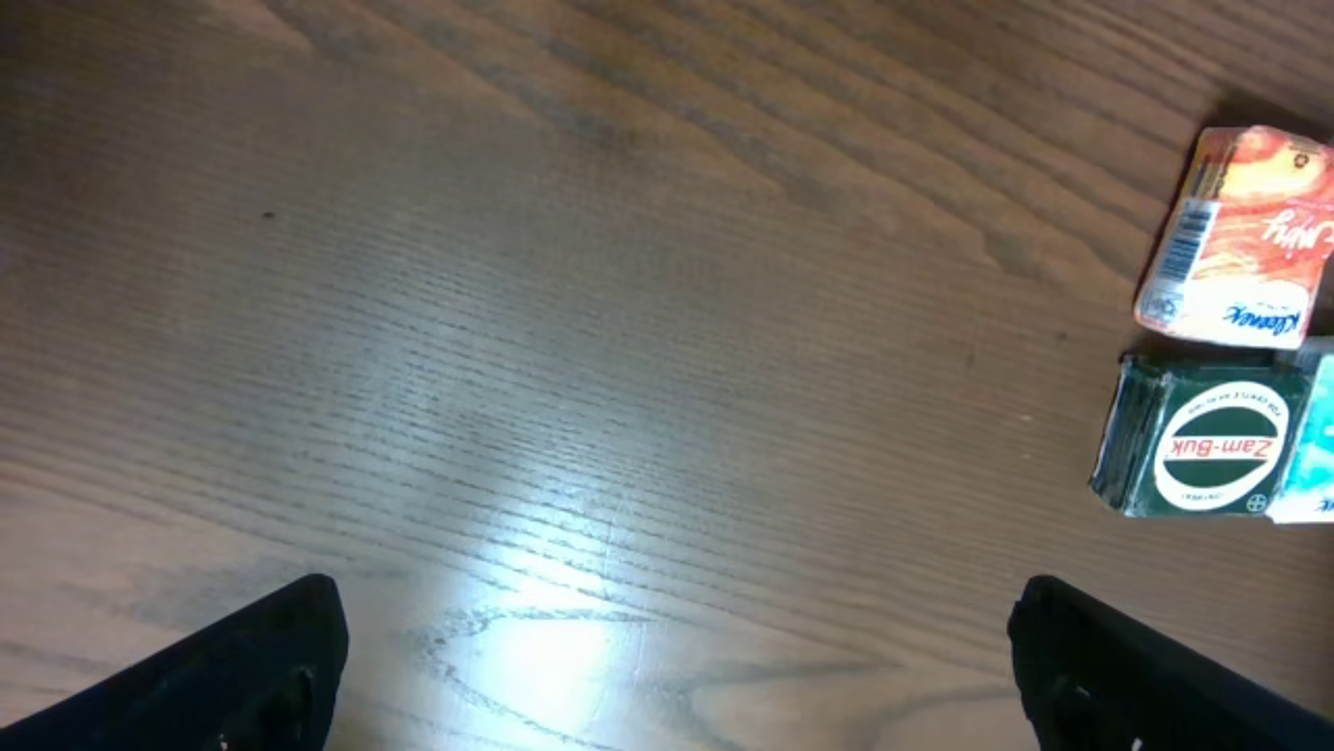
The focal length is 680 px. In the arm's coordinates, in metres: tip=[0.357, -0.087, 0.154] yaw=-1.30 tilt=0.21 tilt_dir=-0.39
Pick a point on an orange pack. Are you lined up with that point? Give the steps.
Orange pack: at (1230, 288)
Spot straight below the gripper: (612, 340)
Offset right in the image ≈ 0.220 m
Offset up in the image ≈ 0.022 m
Image right, in the arm's axes = (cos(yaw), sin(yaw)) = (cos(-1.30), sin(-1.30)) = (0.267, -0.964)
Image up, in the arm's axes = (-sin(yaw), cos(yaw)) = (0.964, 0.267)
Move = offset right · image right + offset up · image up = 0.220 · (0.267, -0.964) + 0.022 · (0.964, 0.267) = (0.080, -0.206) m
New position = tip + move = (0.357, -0.087) + (0.080, -0.206) = (0.437, -0.293) m
Distance to move = √(0.080² + (-0.206)²) = 0.221 m
Lined up (within 0.02 m)? 0.221 ≥ 0.02, so no
